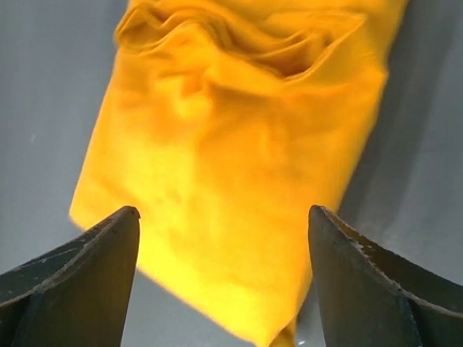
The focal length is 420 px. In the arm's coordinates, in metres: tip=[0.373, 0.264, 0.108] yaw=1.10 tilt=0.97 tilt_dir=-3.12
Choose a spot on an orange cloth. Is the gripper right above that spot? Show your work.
Orange cloth: at (256, 30)
Spot straight below the gripper: (287, 197)
Offset right in the picture ≈ -0.018 m
Offset up in the picture ≈ 0.077 m
Picture right, in the arm's axes = (cos(yaw), sin(yaw)) = (cos(1.10), sin(1.10)) = (0.454, 0.891)
Picture up, in the arm's axes = (-sin(yaw), cos(yaw)) = (-0.891, 0.454)
Move = offset right × picture right + offset up × picture up = -0.018 × (0.454, 0.891) + 0.077 × (-0.891, 0.454) = (-0.077, 0.019) m
Goal = tip + move = (0.373, 0.264) + (-0.077, 0.019) = (0.296, 0.283) m
Distance to move = √((-0.077)² + 0.019²) = 0.079 m
Lined up (within 0.02 m)? 0.079 ≥ 0.02, so no
